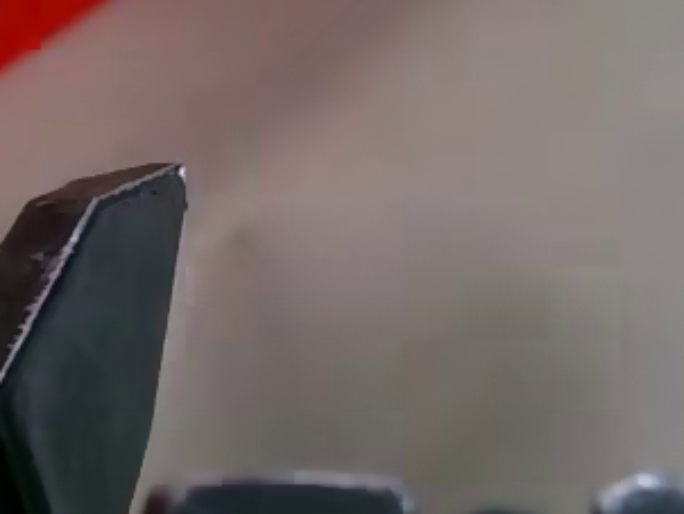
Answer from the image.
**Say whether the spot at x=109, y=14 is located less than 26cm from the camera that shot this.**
yes

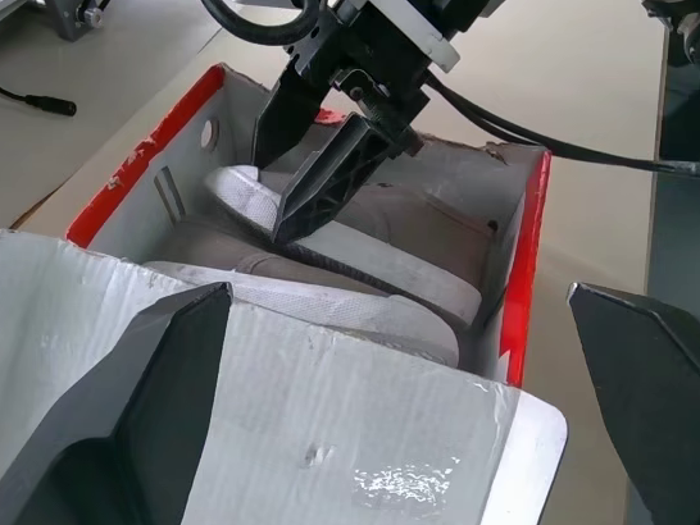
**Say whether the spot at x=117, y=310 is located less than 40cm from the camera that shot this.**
yes

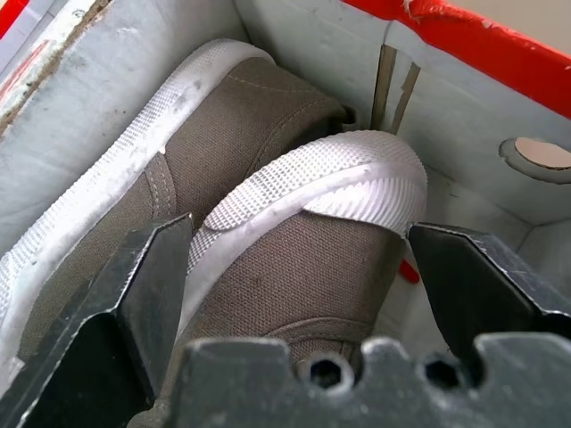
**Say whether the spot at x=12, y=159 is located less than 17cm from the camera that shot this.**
yes

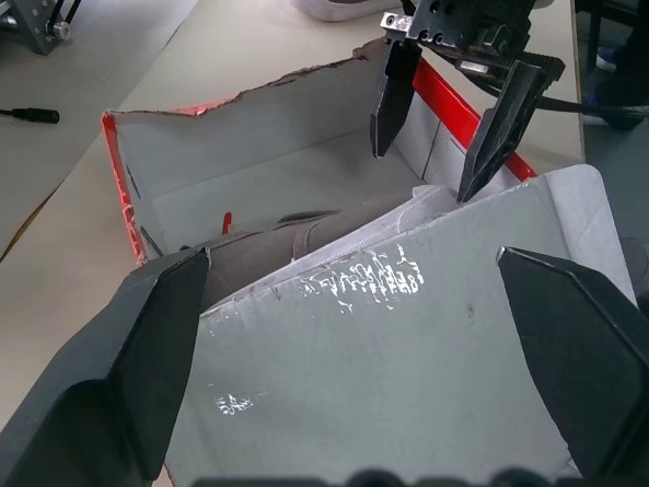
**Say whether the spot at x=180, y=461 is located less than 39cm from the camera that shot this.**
yes

